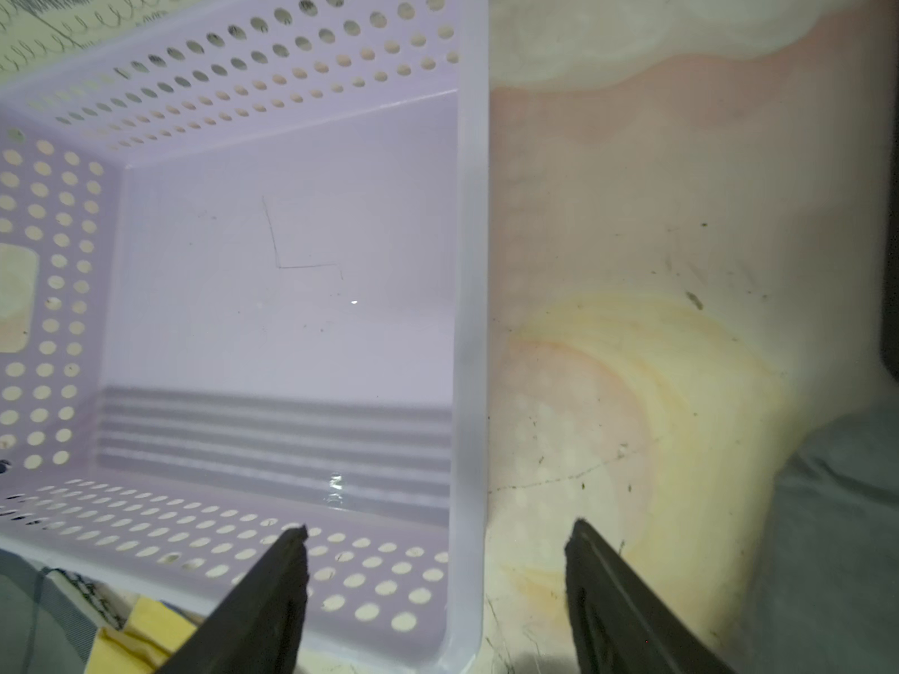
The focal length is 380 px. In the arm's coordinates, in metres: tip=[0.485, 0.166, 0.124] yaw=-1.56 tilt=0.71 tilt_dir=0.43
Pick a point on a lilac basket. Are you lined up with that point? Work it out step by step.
Lilac basket: pixel (230, 178)
Going straight down, the gripper lands at: (458, 521)
Gap right in the picture ~ -0.189 m
Gap up in the picture ~ 0.180 m
Picture right, in the arm's axes = (cos(yaw), sin(yaw)) = (cos(-1.56), sin(-1.56)) = (0.011, -1.000)
Picture up, in the arm's axes = (-sin(yaw), cos(yaw)) = (1.000, 0.011)
Move = gap right * picture right + gap up * picture up = -0.189 * (0.011, -1.000) + 0.180 * (1.000, 0.011) = (0.178, 0.191) m
Target = tip + move = (0.485, 0.166) + (0.178, 0.191) = (0.663, 0.357) m
Distance to move = sqrt(0.178**2 + 0.191**2) = 0.261 m
Lined up (within 0.02 m)? 0.261 >= 0.02, so no
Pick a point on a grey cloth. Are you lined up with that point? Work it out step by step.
Grey cloth: pixel (863, 591)
Going straight down, the gripper lands at: (458, 521)
Gap right in the picture ~ 0.125 m
Gap up in the picture ~ -0.025 m
Picture right, in the arm's axes = (cos(yaw), sin(yaw)) = (cos(-1.56), sin(-1.56)) = (0.011, -1.000)
Picture up, in the arm's axes = (-sin(yaw), cos(yaw)) = (1.000, 0.011)
Move = gap right * picture right + gap up * picture up = 0.125 * (0.011, -1.000) + (-0.025) * (1.000, 0.011) = (-0.024, -0.125) m
Target = tip + move = (0.485, 0.166) + (-0.024, -0.125) = (0.461, 0.041) m
Distance to move = sqrt((-0.024)**2 + (-0.125)**2) = 0.127 m
Lined up (within 0.02 m)? 0.127 >= 0.02, so no
